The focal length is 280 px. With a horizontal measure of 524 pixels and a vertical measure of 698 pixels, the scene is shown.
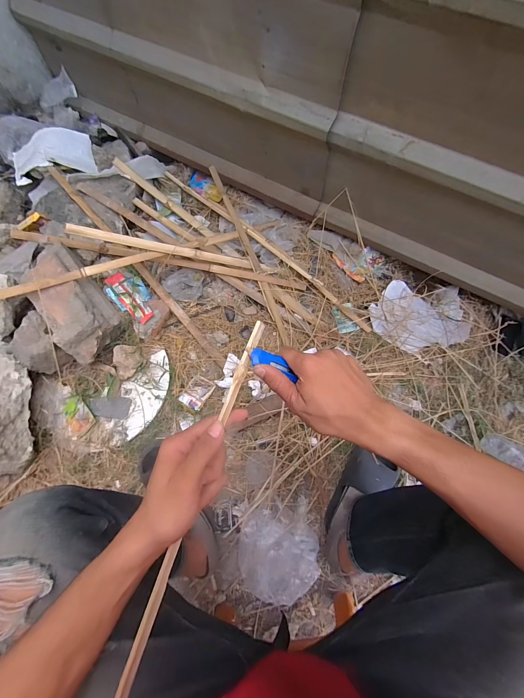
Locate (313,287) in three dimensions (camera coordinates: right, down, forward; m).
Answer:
(0.166, -0.198, 0.907)

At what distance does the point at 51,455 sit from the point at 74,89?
4.279 feet

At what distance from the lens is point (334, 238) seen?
3.073ft

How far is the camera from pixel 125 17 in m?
0.752

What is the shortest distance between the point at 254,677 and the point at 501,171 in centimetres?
97.6

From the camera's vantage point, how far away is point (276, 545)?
2.191ft

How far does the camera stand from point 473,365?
82.2 cm

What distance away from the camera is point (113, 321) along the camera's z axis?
795 mm

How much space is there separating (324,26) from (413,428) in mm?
769

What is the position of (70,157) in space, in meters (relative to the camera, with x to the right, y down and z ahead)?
(-0.676, -0.679, 1.005)

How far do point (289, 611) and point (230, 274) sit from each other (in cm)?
89.2

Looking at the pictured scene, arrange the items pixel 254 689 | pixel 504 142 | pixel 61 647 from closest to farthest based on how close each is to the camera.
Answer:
pixel 61 647
pixel 254 689
pixel 504 142

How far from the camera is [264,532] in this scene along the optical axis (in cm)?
69.0

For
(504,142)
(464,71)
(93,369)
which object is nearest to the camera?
(464,71)

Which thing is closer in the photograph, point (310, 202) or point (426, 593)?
point (426, 593)

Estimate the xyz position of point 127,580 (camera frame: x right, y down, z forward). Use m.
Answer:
(-0.121, 0.210, 0.258)

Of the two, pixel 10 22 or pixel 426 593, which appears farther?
pixel 10 22

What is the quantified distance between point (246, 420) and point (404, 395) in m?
0.450

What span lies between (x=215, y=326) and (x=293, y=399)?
619 mm

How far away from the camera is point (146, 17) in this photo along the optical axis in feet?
2.378

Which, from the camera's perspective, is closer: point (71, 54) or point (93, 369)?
point (93, 369)

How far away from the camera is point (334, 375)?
0.308 m

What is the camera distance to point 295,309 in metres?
0.888
